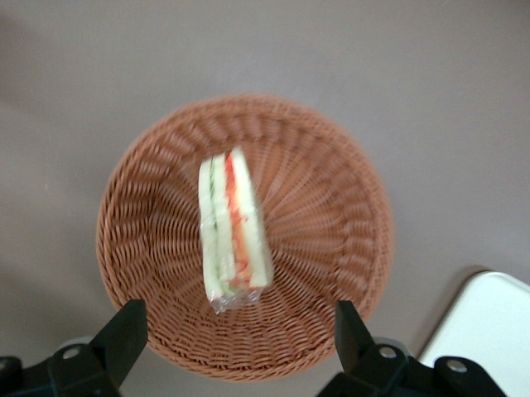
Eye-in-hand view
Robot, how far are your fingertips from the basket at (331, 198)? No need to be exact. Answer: around 22 centimeters
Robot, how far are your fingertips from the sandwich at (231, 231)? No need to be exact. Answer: around 11 centimeters
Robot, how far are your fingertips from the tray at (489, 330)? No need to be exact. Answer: around 38 centimeters
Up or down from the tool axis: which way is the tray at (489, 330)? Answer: down
